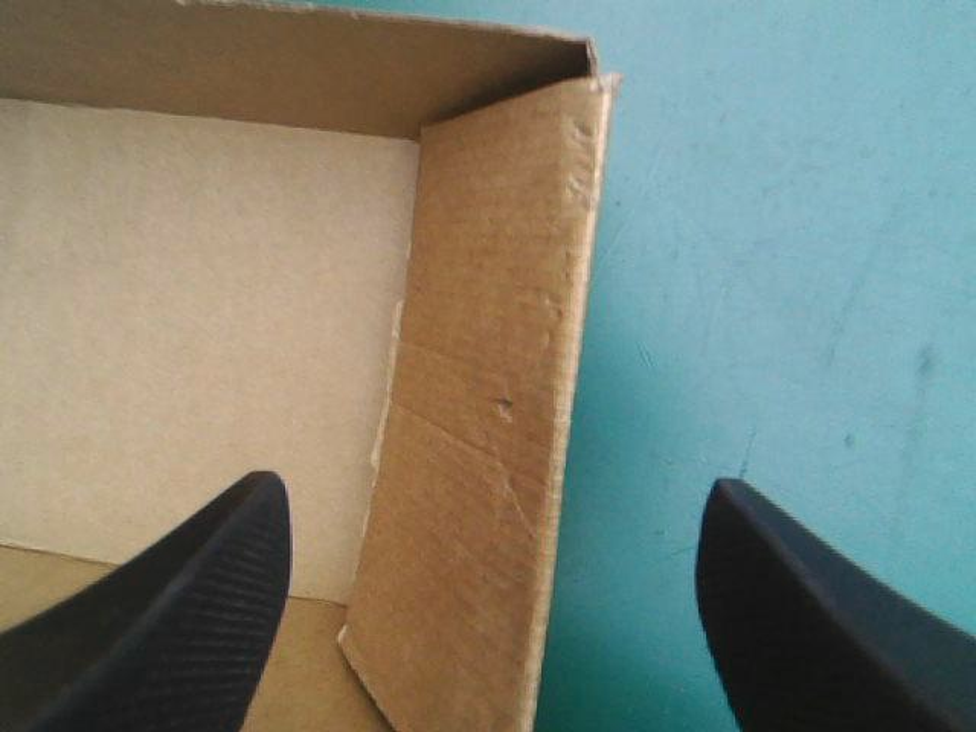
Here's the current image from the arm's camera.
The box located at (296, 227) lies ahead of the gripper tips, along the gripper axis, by 17.7cm.
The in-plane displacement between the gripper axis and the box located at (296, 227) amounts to 7.3cm to the left and 0.9cm up.
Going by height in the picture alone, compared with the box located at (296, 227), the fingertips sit lower.
